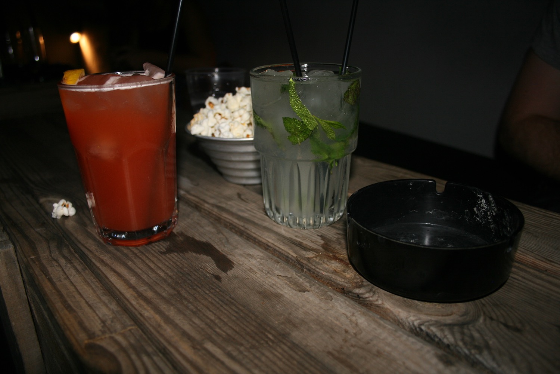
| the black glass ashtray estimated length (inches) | 4.3 |
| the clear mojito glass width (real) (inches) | 2.9 |
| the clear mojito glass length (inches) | 4.7 |
